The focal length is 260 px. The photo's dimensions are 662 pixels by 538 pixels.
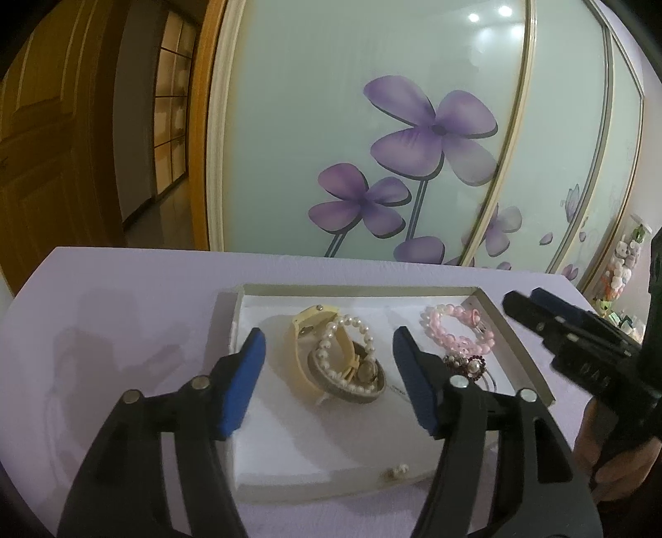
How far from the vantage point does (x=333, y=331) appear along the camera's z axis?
7.94 inches

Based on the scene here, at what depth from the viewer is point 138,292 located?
225 millimetres

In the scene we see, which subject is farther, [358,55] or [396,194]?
[396,194]

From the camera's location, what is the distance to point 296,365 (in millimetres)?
177

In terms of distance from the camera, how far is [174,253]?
0.956ft

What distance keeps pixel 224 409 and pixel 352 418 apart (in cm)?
13.5

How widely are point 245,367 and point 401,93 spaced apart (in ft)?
2.108

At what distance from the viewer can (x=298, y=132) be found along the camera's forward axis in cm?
52.2

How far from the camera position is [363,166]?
0.597 metres

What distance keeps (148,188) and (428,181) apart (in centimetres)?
234.5

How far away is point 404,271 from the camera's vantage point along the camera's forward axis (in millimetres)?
352

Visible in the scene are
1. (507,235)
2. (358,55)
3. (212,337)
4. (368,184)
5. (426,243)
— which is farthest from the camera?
(507,235)

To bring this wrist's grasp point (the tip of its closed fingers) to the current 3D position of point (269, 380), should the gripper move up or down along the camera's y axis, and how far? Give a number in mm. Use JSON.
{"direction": "down", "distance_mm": 53}

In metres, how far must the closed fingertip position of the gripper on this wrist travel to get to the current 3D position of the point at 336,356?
0.075

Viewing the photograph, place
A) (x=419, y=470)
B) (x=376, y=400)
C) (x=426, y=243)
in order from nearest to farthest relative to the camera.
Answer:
(x=419, y=470) → (x=376, y=400) → (x=426, y=243)

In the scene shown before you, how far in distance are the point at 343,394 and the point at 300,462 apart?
0.059m

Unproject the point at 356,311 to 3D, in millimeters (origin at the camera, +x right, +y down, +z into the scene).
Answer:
(28, 43, 262)

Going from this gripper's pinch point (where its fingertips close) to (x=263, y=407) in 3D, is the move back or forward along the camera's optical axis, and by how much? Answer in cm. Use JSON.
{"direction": "forward", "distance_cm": 3.4}

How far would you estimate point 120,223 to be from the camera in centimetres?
131.3

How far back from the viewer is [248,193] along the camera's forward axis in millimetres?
593

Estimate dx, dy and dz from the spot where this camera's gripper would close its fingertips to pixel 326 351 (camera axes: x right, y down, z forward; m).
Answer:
(-0.003, 0.027, 0.057)

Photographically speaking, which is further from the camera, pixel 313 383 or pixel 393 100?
pixel 393 100

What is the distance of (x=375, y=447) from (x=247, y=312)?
165 mm

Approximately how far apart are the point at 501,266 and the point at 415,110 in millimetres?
807

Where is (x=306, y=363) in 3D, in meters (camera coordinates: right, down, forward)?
(-0.018, 0.072, 0.187)

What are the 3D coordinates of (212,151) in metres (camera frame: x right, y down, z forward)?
(-0.272, -0.272, 0.494)

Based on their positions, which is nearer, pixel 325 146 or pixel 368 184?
pixel 325 146
